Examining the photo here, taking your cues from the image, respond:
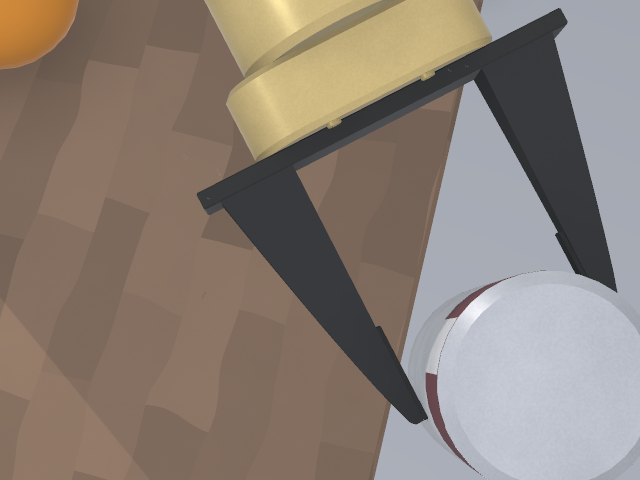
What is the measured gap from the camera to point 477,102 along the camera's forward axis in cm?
148.4

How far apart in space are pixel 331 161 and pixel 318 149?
14.7cm

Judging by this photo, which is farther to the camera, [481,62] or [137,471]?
[137,471]

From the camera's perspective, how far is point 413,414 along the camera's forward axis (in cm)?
47.8

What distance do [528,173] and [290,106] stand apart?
3.34 inches

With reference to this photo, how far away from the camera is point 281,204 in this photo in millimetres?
476

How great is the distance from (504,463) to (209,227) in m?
0.22

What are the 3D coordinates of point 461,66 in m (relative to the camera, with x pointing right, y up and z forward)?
(0.046, 0.056, 0.479)

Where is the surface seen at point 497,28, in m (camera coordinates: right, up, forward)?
(0.184, 0.219, 1.520)

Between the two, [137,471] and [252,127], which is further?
[137,471]

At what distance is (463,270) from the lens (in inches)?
55.54

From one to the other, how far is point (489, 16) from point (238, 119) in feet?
3.55

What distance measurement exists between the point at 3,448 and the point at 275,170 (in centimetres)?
17.7

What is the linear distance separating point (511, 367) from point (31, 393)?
9.10 inches

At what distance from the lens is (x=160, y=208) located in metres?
0.61

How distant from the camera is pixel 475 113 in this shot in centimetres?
147.9

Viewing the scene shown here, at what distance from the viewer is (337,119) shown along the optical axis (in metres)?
0.47

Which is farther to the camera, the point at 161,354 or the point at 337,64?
the point at 161,354

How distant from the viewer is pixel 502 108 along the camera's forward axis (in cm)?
48.0

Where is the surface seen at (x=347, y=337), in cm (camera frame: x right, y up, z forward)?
(0.9, -3.2, 47.8)

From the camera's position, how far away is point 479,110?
4.858ft
